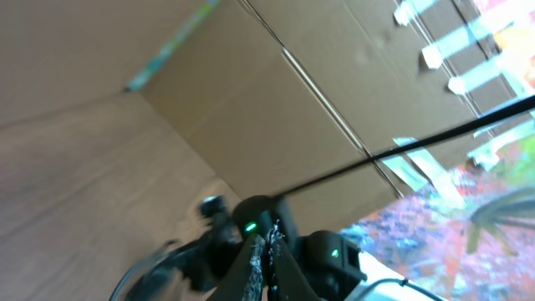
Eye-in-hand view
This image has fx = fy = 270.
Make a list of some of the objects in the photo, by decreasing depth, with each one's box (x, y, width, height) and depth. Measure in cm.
1. colorful painting: [341, 135, 194, 165], 93.5 cm
2. light blue tape strip: [394, 137, 72, 71], 86.2 cm
3. light blue tape strip: [381, 156, 47, 35], 85.9 cm
4. light blue tape strip: [126, 0, 95, 91], 85.4 cm
5. light blue tape strip: [467, 120, 68, 51], 81.4 cm
6. light blue tape strip: [448, 43, 87, 51], 72.4 cm
7. light blue tape strip: [422, 0, 113, 60], 67.8 cm

